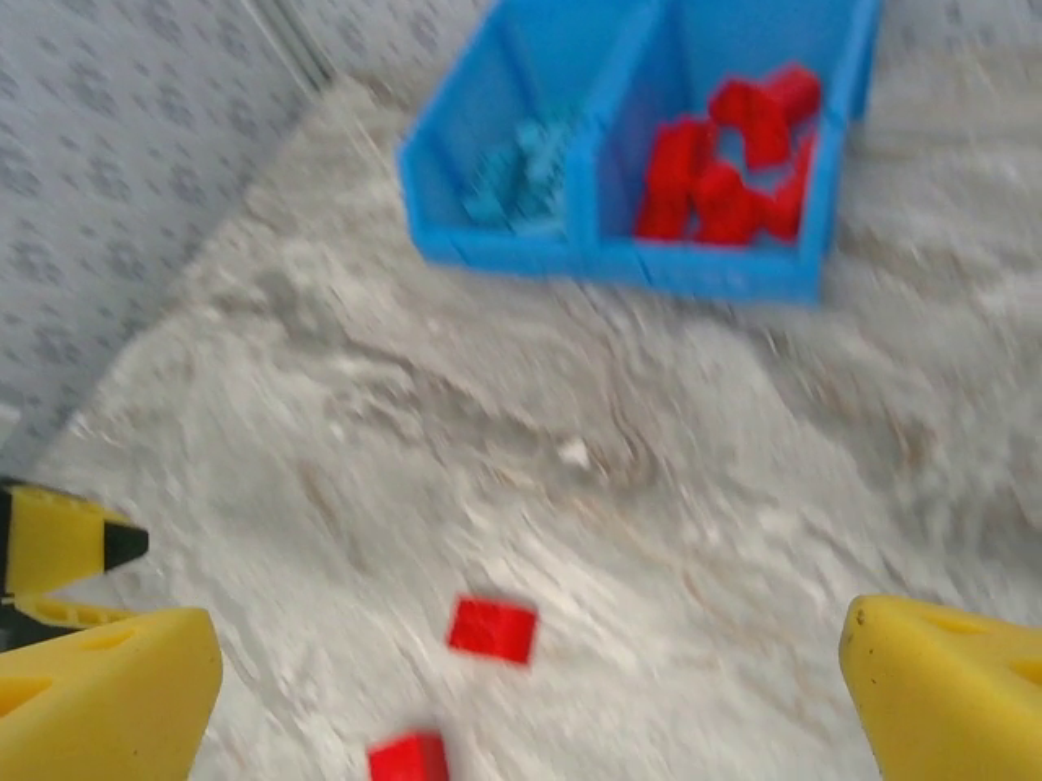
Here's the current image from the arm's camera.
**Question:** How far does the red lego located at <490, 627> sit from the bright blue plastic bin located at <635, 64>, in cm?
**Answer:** Around 38.4 cm, point to point.

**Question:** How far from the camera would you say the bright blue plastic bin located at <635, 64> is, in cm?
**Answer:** 43.9 cm or so.

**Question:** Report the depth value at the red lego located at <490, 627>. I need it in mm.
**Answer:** The depth is 369 mm.

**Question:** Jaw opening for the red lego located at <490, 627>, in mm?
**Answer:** It's about 31 mm across.

